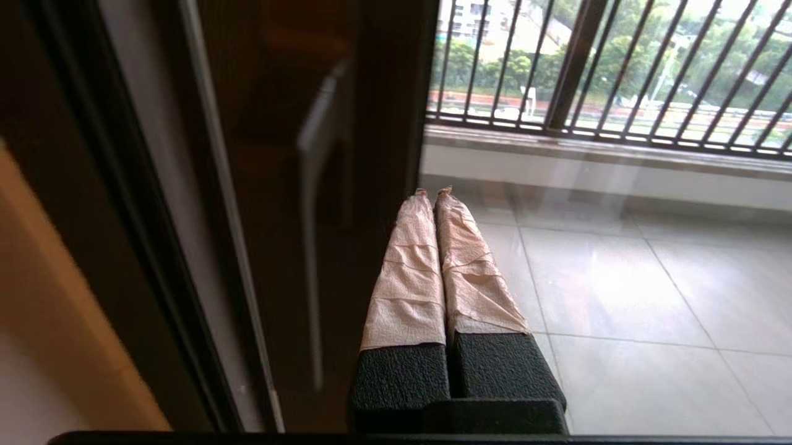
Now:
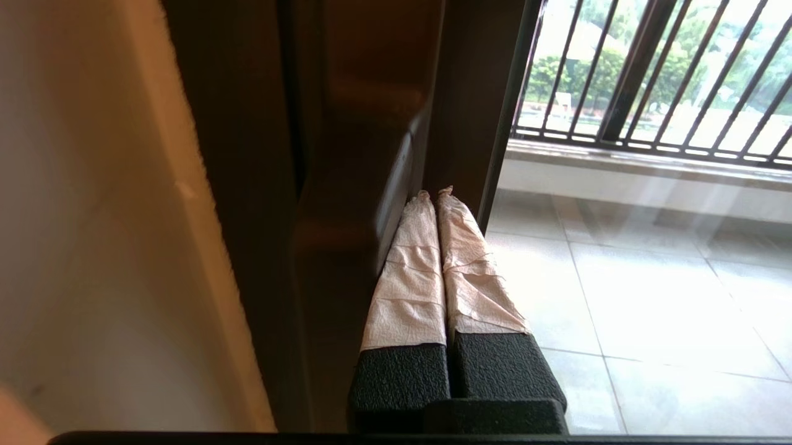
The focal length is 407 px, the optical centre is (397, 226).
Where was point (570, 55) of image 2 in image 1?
[514, 46]
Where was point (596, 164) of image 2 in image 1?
[544, 151]
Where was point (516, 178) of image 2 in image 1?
[464, 165]
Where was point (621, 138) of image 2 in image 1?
[566, 126]
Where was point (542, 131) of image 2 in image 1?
[491, 120]
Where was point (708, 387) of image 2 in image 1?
[643, 357]
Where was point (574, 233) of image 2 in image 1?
[523, 219]
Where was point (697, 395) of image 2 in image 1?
[633, 365]
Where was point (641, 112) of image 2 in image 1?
[584, 101]
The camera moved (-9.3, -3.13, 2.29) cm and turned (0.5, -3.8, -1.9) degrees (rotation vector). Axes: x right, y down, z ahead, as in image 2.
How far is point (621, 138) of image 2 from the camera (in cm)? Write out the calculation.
Match in image 1: (566, 126)
Lens distortion: small
Corrected for the turn = (566, 126) rotated by (-0.5, 3.8, 1.9) degrees = (602, 133)
Shift in x = 602 - 621 = -19 px
Pixels from centre = 602 - 397 = 205 px
Depth = (focal length · move right - pixels from centre · move ahead) / shift = (407 · (-9.3) - 205 · 2.29) / (-19) = (-3785.1 - 469.45) / (-19) = -4254.55 / (-19) = 223.9 cm
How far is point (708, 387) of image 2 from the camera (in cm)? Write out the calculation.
Match in image 1: (643, 357)
Lens distortion: small
Corrected for the turn = (643, 357) rotated by (-0.5, 3.8, 1.9) degrees = (677, 376)
Shift in x = 677 - 708 = -31 px
Pixels from centre = 677 - 397 = 280 px
Depth = (focal length · move right - pixels from centre · move ahead) / shift = (407 · (-9.3) - 280 · 2.29) / (-31) = (-3785.1 - 641.2) / (-31) = -4426.3 / (-31) = 142.8 cm
